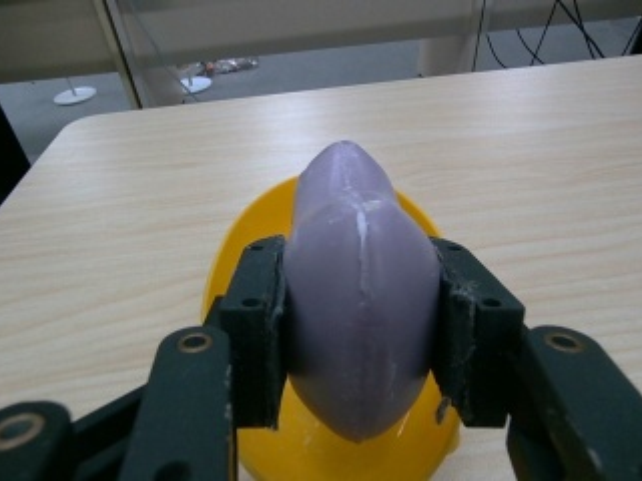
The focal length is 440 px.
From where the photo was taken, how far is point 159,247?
0.231m

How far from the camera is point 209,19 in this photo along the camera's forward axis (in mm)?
1612

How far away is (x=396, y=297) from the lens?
77 mm

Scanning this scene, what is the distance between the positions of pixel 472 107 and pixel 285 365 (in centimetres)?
31.7

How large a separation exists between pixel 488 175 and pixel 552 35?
1860 mm

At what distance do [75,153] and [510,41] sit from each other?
202.1cm

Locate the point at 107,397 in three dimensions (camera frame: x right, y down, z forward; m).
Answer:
(-0.081, 0.060, 0.163)

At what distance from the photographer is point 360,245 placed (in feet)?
0.249

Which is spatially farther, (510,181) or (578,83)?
(578,83)

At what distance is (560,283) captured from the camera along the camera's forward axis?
0.196 m

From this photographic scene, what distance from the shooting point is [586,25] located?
1652 millimetres

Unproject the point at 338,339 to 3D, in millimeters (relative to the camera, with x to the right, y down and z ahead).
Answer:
(3, 18, 77)

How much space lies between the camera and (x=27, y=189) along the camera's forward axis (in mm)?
289

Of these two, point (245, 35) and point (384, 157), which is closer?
point (384, 157)

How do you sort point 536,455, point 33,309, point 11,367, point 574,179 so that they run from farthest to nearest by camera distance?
point 574,179
point 33,309
point 11,367
point 536,455

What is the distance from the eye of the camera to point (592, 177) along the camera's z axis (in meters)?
0.260

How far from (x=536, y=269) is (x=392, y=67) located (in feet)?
8.362

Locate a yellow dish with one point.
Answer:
(243, 241)
